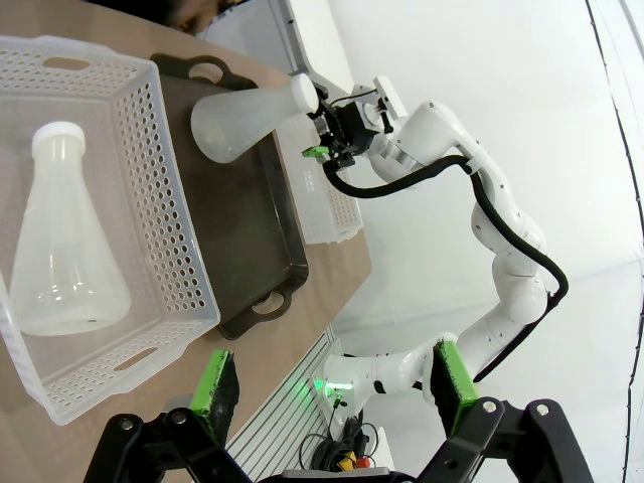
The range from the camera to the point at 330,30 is 131.9cm.
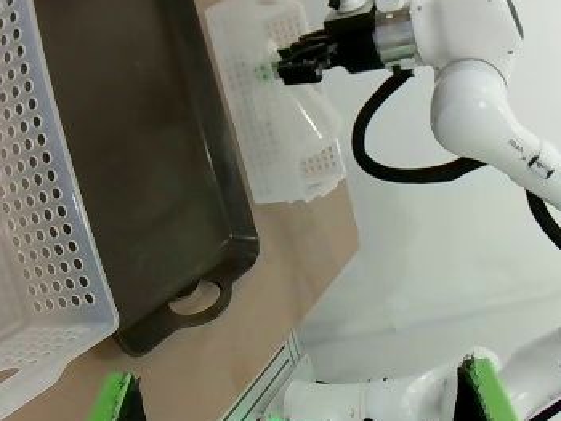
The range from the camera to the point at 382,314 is 222.1cm.
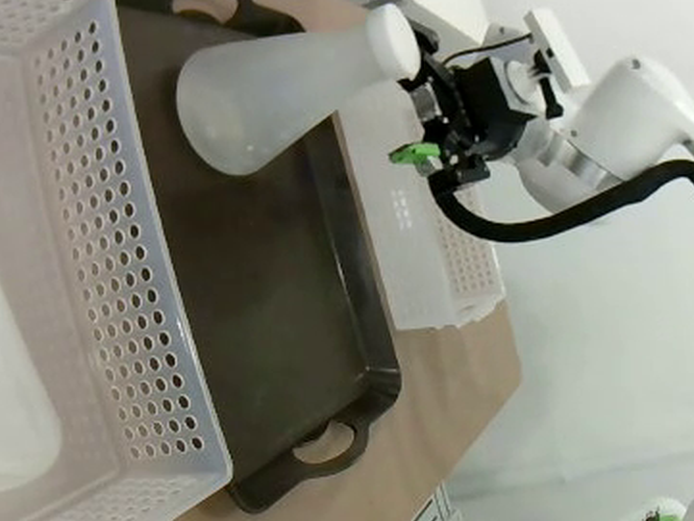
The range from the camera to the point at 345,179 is 66.8cm.
